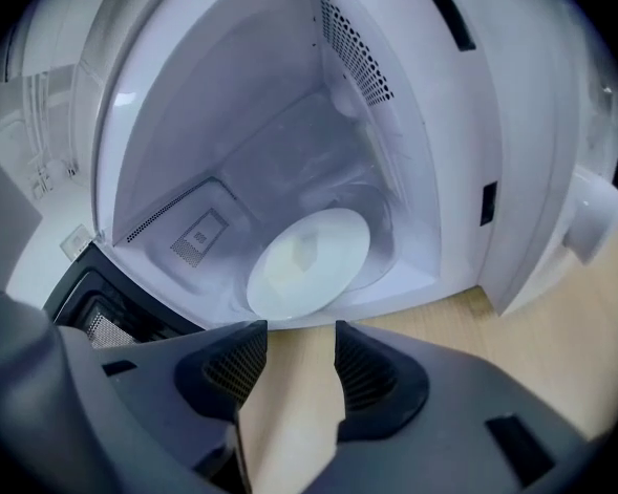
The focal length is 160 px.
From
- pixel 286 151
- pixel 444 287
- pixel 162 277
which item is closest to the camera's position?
pixel 444 287

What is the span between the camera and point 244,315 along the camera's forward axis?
0.178 m

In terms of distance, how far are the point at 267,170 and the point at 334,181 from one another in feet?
0.476

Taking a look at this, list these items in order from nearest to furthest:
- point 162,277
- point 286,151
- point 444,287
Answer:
point 444,287 < point 162,277 < point 286,151

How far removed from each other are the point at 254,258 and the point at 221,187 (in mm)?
192

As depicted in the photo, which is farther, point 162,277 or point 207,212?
point 207,212

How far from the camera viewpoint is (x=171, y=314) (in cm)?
16.2

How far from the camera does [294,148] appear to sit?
280 millimetres

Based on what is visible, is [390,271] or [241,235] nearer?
[390,271]

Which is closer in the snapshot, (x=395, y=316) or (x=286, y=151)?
(x=395, y=316)

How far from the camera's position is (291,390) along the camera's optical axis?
126 millimetres

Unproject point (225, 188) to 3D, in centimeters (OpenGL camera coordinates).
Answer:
(-19.2, 13.5, -32.4)

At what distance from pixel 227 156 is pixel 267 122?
108 mm

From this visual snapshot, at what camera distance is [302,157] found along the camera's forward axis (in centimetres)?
29.4

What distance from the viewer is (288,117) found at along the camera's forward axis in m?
0.234

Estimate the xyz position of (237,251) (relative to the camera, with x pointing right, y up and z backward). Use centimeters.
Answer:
(-15.0, -0.9, -31.5)

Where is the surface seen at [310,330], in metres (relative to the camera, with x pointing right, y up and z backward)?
(0.002, -0.096, -0.169)

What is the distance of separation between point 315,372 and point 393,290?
10.8 cm

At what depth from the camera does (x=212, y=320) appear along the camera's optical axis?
20.0 cm

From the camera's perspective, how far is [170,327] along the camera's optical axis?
0.514ft

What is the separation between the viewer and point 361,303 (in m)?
0.118

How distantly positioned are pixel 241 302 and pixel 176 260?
13.2 centimetres

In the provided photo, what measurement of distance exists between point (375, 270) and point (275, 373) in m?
0.154
